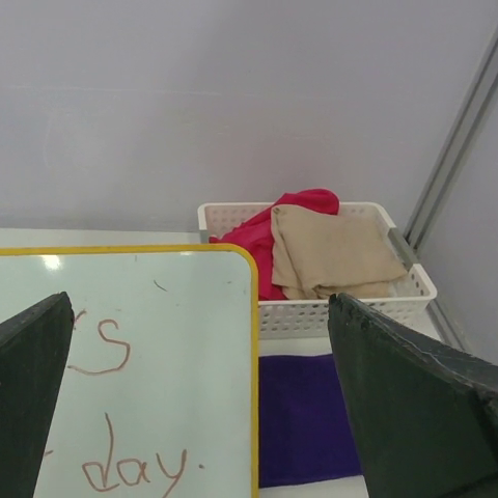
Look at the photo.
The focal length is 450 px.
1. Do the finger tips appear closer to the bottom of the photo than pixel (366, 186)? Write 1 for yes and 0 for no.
1
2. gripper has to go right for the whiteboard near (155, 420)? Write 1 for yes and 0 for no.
0
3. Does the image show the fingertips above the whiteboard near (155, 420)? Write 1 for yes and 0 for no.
1
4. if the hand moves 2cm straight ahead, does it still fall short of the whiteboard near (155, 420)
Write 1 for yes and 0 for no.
1
